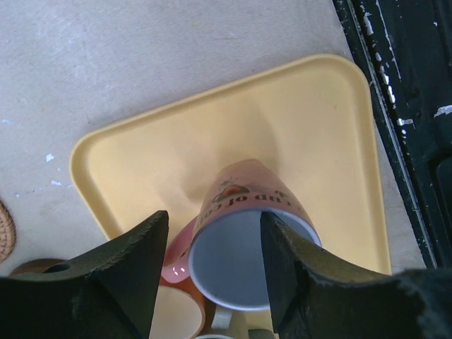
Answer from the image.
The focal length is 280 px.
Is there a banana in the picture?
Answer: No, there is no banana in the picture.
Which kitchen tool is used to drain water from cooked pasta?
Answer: A colander
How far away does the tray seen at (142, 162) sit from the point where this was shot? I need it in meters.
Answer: 0.212 metres
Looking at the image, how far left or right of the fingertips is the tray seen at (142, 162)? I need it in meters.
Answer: 0.059 metres to the left
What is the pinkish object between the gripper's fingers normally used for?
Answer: It is normally used for holding drinks.
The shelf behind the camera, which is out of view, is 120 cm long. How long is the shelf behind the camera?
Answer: The shelf is 120 cm long.
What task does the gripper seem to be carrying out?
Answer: Handling a cup over a tray
